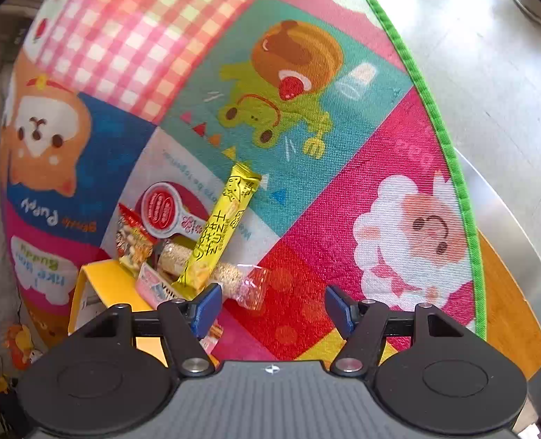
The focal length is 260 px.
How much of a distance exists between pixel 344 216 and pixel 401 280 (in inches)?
3.02

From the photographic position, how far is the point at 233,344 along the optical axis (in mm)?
262

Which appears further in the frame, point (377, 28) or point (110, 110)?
point (110, 110)

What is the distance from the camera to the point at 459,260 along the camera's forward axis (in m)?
0.181

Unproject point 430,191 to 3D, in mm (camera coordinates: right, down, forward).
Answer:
(135, -25, 190)

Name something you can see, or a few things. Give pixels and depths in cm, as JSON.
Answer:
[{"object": "sesame bar", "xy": [231, 274], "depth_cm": 24.4}, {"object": "red packet", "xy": [133, 236], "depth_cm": 28.6}]

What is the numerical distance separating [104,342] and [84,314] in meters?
0.330

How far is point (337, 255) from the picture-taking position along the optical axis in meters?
0.220

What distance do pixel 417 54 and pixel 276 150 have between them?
80.3cm

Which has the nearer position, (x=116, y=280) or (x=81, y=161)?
(x=81, y=161)

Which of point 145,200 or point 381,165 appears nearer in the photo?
point 381,165

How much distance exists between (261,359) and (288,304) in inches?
3.13

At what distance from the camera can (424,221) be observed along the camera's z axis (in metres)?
0.193

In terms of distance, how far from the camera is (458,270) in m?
0.182

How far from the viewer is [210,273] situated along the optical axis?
228 millimetres

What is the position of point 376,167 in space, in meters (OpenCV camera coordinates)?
(0.090, -0.045, 0.205)

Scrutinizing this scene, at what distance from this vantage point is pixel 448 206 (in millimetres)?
184

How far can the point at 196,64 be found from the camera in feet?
0.803
